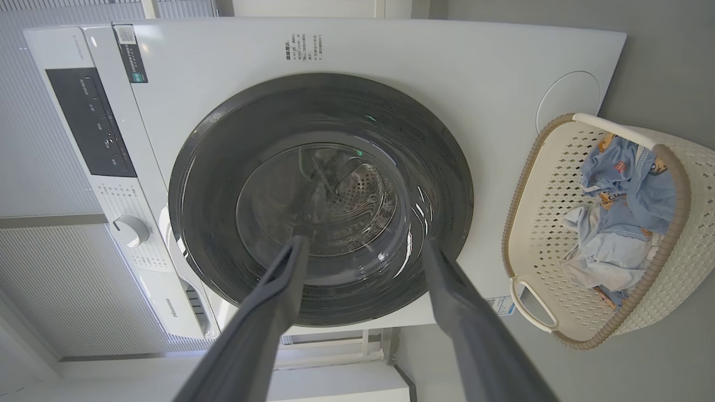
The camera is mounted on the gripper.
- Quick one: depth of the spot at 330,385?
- 152.5 centimeters
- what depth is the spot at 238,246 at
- 48.0 centimeters
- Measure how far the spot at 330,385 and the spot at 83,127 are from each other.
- 158.6 centimeters
